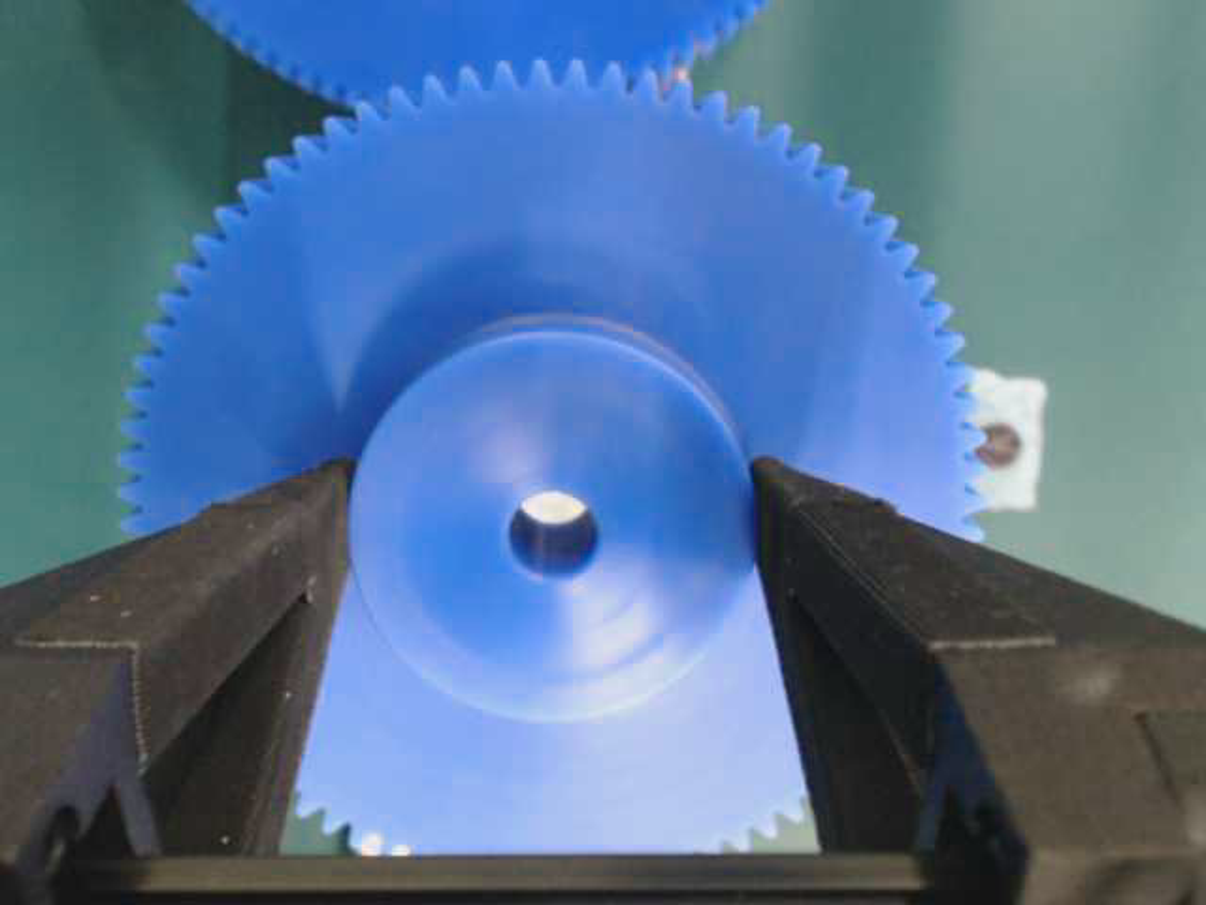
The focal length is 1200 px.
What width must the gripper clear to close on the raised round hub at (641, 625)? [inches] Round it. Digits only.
2
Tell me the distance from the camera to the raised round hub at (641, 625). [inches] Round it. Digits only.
6
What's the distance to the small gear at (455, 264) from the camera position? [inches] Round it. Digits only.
7
